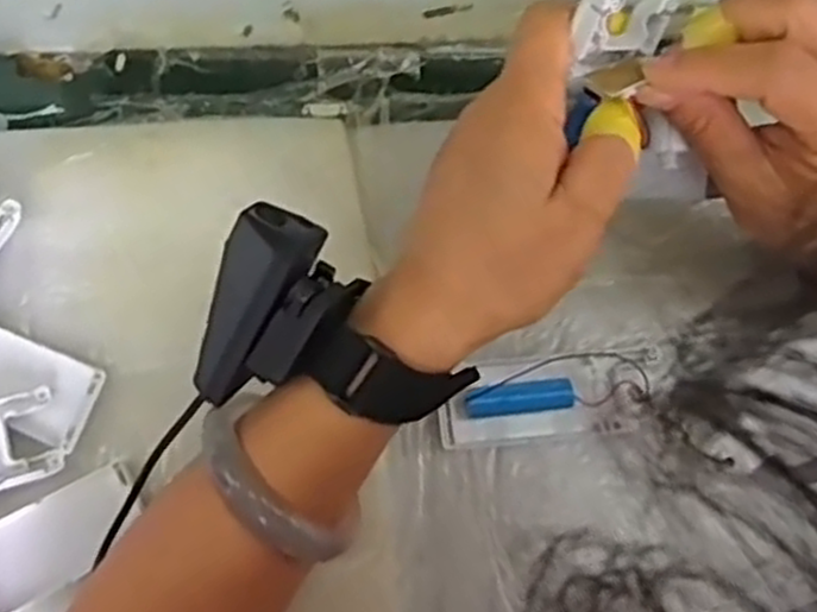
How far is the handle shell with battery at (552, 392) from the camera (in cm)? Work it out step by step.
Edge pixels: (442, 408), (654, 382)
Real size ≈ 10.0 cm
Size in pixels = √((654 - 442)² + (408 - 382)²) = 214 px
Focal length ≈ 870 px
Distance = focal length × real size / size in pixels = 870 × 10.0 / 214 = 40.7 cm
